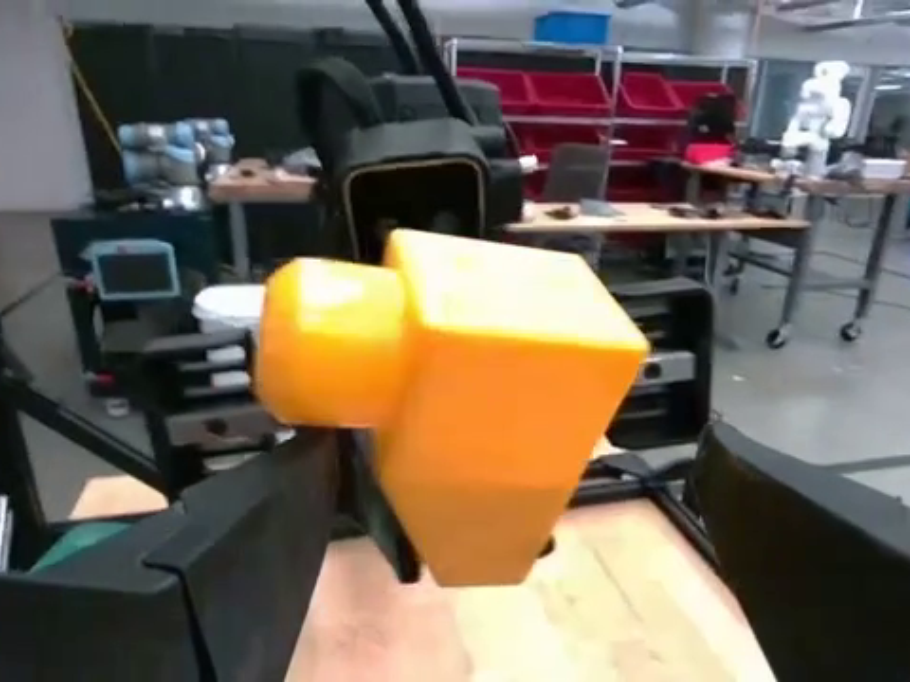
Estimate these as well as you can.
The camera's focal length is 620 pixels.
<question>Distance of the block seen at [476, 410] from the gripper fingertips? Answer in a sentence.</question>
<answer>Distance is 1.1 centimeters.</answer>
